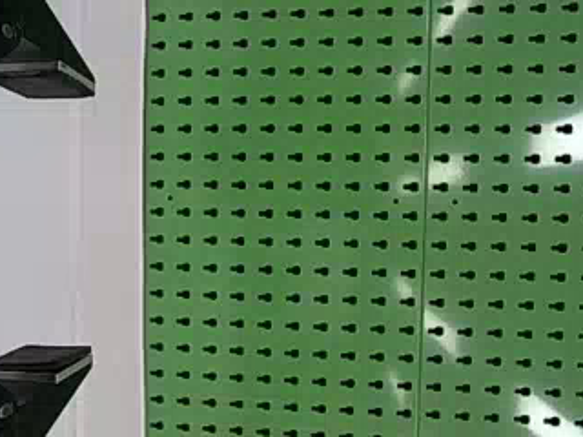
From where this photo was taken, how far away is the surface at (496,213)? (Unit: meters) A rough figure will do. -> The surface at (496,213) sits about 0.66 meters away.
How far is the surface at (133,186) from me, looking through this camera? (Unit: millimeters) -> Approximately 660 millimeters.
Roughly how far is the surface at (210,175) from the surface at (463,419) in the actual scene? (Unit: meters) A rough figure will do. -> Best guess: 0.60 meters.
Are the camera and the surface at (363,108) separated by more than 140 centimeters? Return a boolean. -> False
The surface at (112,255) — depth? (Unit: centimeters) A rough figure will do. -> Approximately 59 centimeters.
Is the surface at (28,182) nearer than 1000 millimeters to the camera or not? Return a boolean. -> True
